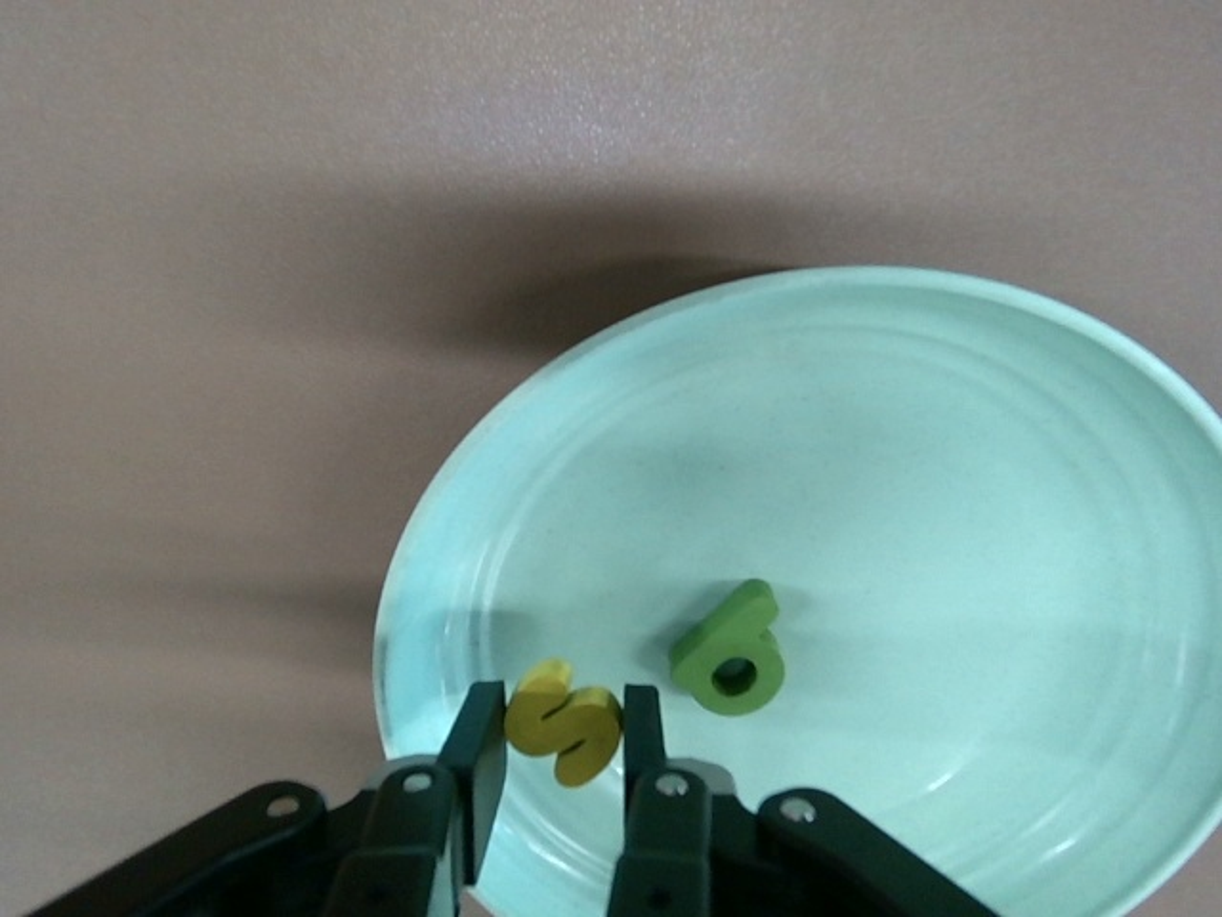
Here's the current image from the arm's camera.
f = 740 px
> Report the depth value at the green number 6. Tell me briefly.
The green number 6 is at a depth of 18.3 cm.
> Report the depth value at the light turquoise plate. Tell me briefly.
Along the camera's viewing axis, the light turquoise plate is 16.9 cm out.
